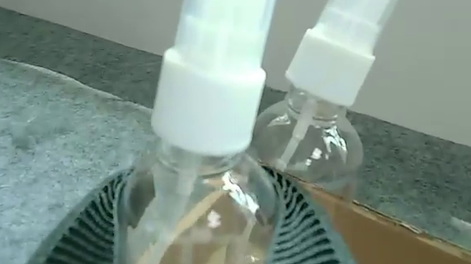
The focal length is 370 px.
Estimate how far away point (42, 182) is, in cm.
22.4
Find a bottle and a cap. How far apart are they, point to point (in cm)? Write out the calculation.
Bottle: at (305, 136), depth ≈ 12.2 cm
Cap: at (333, 61), depth ≈ 10.8 cm
Gap in the image plane ≈ 2.4 cm
Depth gap = 12.2 - 10.8 = 1.4 cm
Straight-line distance = sqrt(gap in the image plane^2 + depth gap^2) = sqrt(2.4^2 + 1.4^2) = 2.8 cm
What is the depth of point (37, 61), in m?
0.360
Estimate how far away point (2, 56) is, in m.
0.363
